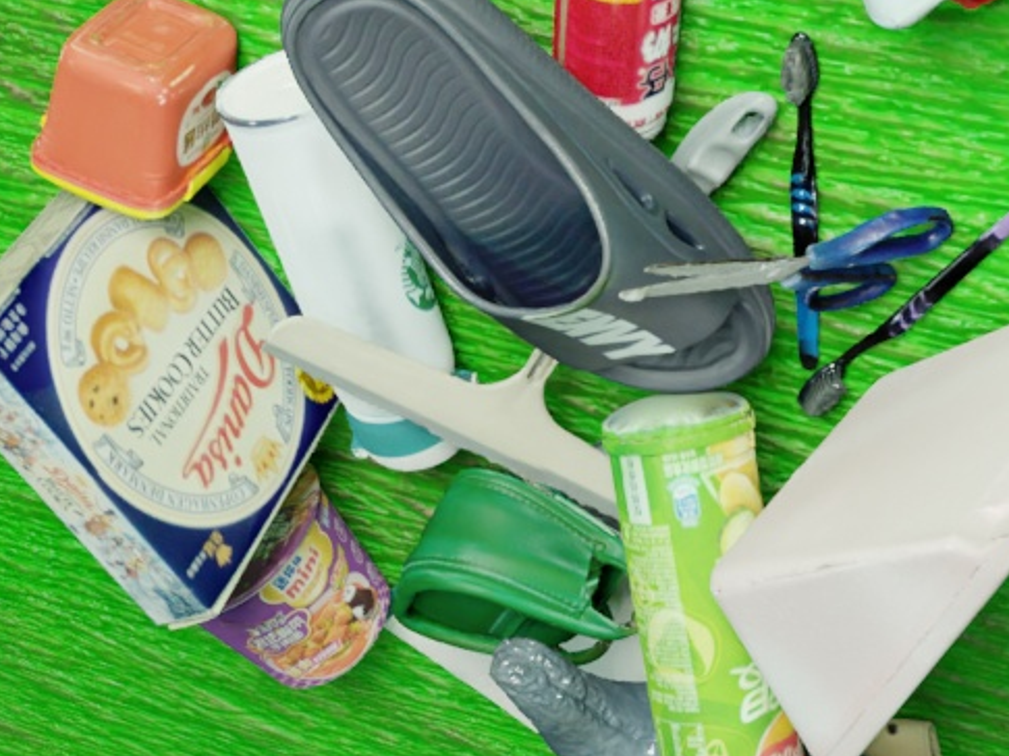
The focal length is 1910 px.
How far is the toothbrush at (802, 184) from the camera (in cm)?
85.3
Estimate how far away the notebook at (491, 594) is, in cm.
108.3
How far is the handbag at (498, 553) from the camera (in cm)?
97.1
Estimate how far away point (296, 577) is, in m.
1.03
